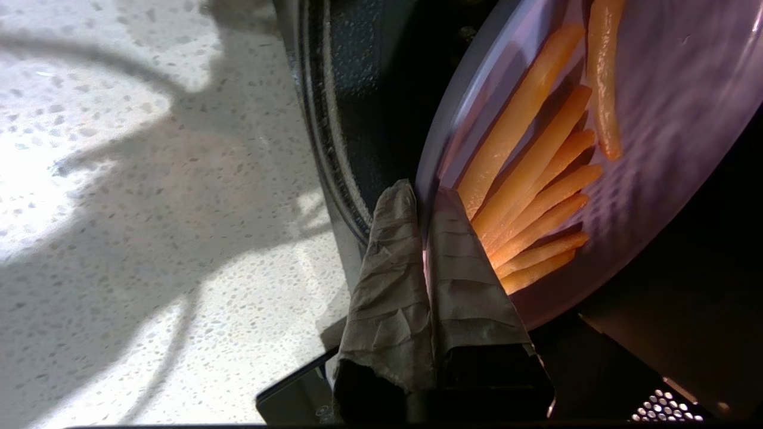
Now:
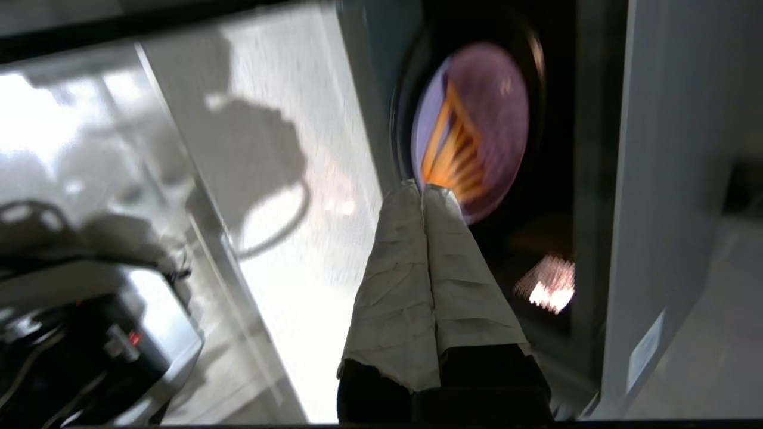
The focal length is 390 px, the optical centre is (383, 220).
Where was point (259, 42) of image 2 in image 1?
out of view
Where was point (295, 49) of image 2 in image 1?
out of view
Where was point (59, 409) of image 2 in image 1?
out of view
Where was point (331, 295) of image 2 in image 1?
[181, 354]
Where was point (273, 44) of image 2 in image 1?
out of view
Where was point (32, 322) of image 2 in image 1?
out of view
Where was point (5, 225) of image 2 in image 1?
out of view
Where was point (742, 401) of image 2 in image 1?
out of view
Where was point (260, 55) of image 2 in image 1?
out of view
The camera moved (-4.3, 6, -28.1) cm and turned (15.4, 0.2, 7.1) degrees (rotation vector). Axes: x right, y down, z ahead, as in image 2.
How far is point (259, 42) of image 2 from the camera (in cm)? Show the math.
In image 1: out of view, so can't triangulate
Depth ≈ 34.5 cm
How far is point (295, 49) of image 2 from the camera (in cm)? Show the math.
In image 1: out of view, so can't triangulate
Depth ≈ 36.6 cm
